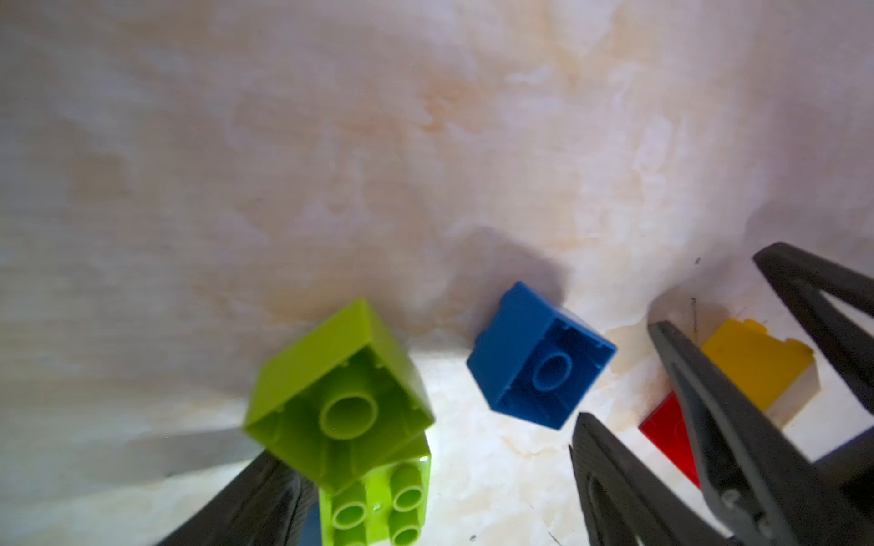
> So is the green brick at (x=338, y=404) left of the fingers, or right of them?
left
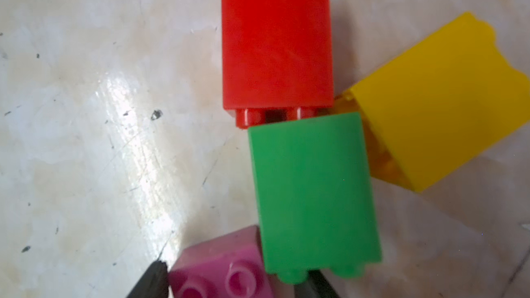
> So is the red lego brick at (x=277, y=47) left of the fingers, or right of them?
right
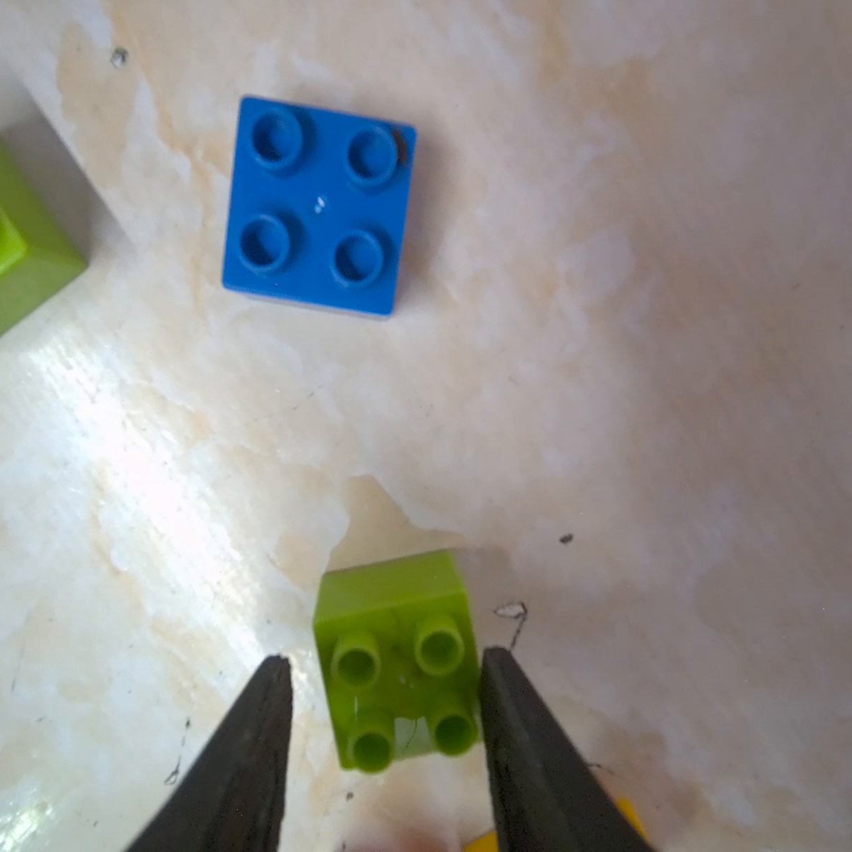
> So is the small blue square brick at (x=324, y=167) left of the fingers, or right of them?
left
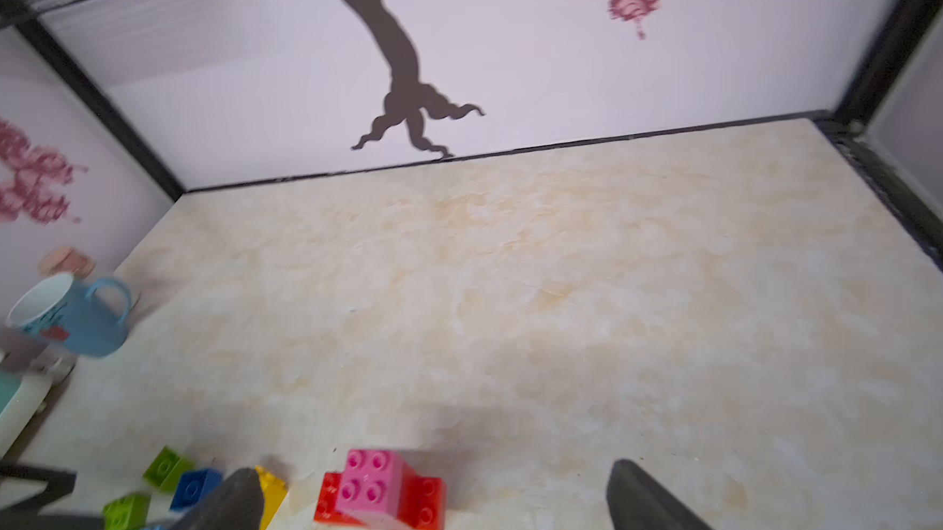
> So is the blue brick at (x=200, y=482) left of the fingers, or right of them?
left
